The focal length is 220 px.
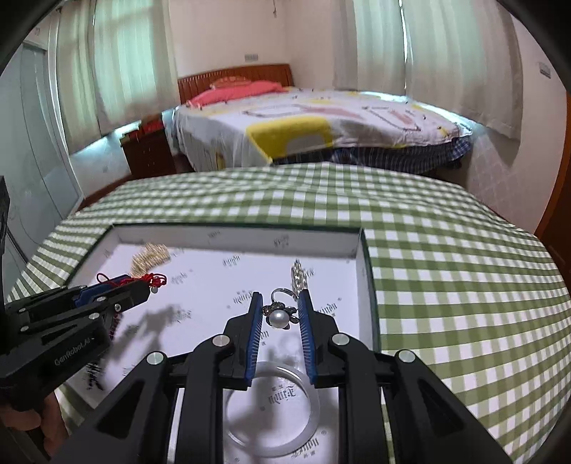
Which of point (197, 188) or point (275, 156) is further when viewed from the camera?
point (275, 156)

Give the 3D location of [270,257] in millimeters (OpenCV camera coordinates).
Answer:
(-8, 13, 220)

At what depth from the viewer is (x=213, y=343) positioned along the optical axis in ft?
0.247

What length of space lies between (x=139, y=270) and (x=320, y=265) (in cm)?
20.0

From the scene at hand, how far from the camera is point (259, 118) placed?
1.670 feet

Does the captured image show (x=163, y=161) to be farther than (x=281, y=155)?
Yes

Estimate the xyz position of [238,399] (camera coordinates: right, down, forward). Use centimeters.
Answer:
(-2.7, 10.6, 12.1)

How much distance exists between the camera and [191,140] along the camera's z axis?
104.8 cm

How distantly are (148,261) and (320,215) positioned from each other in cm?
21.4

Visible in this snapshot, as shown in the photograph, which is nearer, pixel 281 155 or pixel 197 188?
pixel 197 188

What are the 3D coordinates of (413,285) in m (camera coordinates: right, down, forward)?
(0.128, 0.038, 0.178)

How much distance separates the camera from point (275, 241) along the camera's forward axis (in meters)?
0.217

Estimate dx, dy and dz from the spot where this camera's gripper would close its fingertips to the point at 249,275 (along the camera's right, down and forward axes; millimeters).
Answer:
(-29, -8, 76)

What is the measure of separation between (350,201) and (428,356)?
0.209m

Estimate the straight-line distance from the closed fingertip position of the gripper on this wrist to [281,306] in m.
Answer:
0.008

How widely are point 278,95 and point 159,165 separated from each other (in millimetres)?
1279

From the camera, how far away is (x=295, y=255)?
0.218m

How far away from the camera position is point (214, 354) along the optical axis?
6.9cm

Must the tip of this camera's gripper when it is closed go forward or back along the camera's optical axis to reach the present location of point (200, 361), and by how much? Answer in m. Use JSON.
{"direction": "back", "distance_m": 0.064}

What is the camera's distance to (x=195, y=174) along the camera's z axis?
16.83 inches

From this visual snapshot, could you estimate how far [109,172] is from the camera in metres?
1.785

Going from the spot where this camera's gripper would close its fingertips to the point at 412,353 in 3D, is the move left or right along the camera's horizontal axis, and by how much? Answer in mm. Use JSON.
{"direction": "right", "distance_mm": 49}

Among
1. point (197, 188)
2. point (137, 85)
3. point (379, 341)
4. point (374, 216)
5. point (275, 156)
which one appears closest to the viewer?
point (379, 341)

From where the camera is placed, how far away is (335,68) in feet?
4.885

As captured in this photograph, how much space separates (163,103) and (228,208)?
2230 millimetres

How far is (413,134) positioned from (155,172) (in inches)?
82.76

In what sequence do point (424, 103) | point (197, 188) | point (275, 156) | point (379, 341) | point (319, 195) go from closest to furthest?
1. point (379, 341)
2. point (319, 195)
3. point (197, 188)
4. point (275, 156)
5. point (424, 103)
